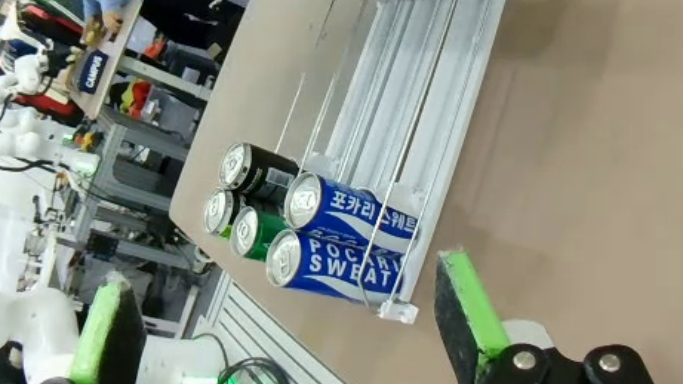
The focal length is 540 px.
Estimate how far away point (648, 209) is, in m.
0.361
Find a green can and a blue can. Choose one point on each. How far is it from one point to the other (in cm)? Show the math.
Green can: at (257, 227), depth ~ 52.5 cm
Blue can: at (329, 209), depth ~ 46.0 cm
Offset in the image plane ~ 7.6 cm
Depth offset = 52.5 - 46.0 = 6.5 cm
Total distance = sqrt(offset in the image plane**2 + depth offset**2) = sqrt(7.6**2 + 6.5**2) = 10.0 cm
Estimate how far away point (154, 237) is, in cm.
290.9
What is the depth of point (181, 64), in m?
3.301
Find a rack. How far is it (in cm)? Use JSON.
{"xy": [402, 86], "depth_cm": 63.2}
